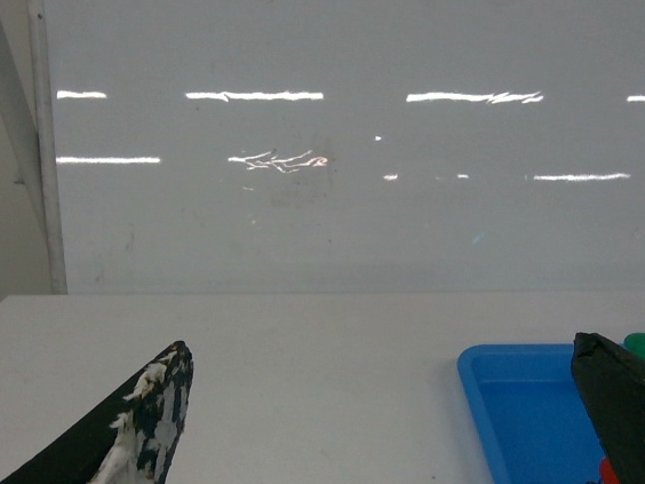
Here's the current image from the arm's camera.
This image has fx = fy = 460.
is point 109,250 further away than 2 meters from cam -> nope
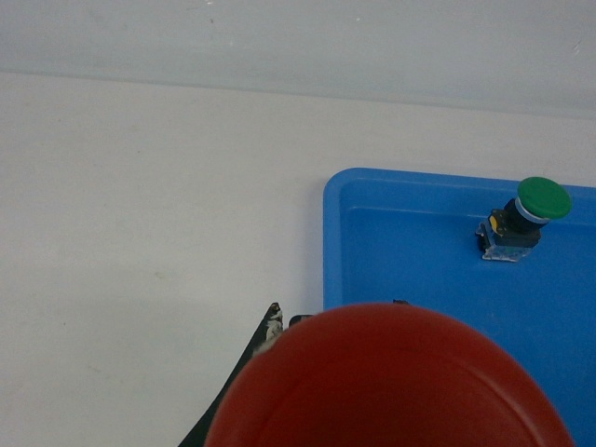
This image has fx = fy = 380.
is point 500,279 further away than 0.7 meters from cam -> nope
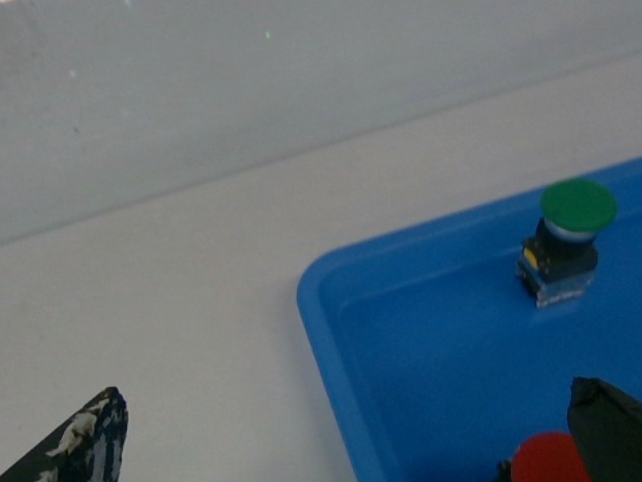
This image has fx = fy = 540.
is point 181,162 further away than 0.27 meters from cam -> yep
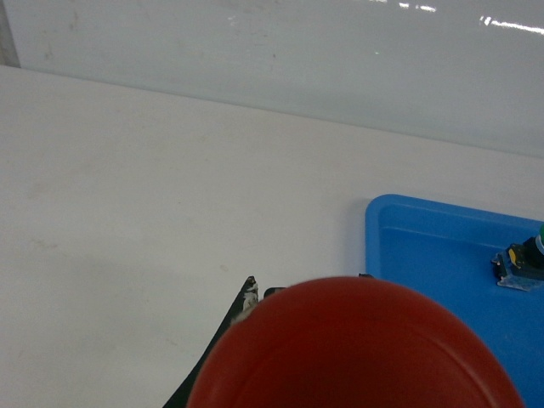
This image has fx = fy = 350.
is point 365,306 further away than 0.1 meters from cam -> nope
